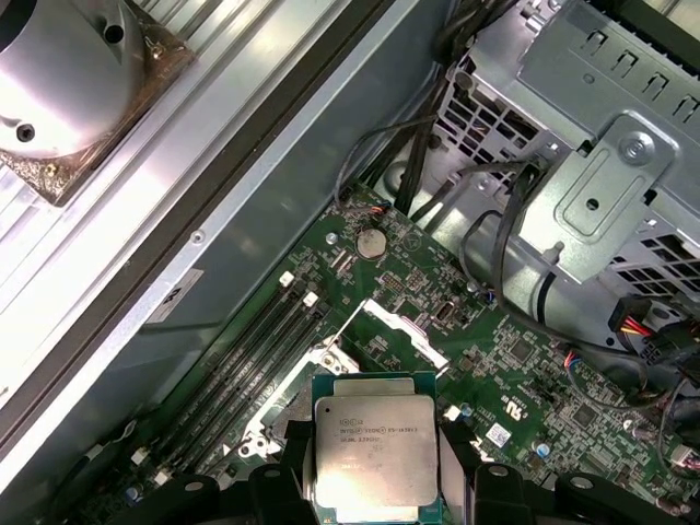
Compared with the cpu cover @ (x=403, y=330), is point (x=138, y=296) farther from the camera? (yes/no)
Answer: No.
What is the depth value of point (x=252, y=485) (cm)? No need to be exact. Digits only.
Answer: 10
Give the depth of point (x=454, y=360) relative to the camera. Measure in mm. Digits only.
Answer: 289
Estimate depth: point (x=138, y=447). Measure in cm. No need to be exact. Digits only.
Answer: 29
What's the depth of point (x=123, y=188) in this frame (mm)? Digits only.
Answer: 323
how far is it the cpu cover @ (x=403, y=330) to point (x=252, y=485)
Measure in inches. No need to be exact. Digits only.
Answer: 8
